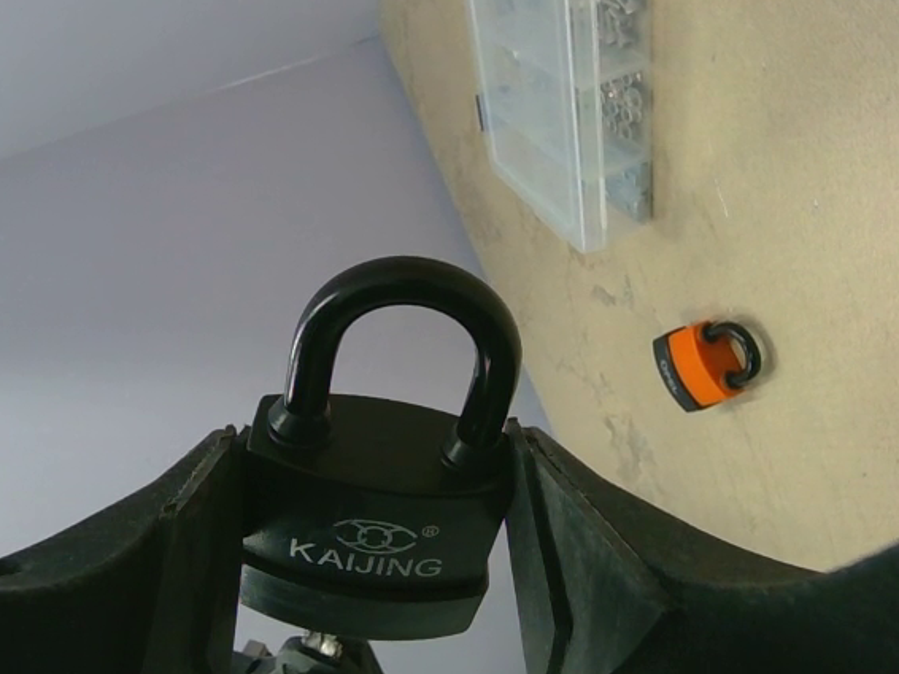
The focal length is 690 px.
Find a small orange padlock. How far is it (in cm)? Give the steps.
Position in the image: (707, 372)
Endpoints: (695, 324), (725, 400)
Span in the image = sqrt((725 - 695)^2 + (400 - 324)^2) = 82 px
Physical span ≈ 4.1 cm
Distance = focal length * physical span / span in the image = 690 * 4.1 / 82 = 34.5 cm
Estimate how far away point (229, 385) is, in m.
0.79
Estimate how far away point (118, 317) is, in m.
0.80
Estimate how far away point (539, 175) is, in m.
0.42
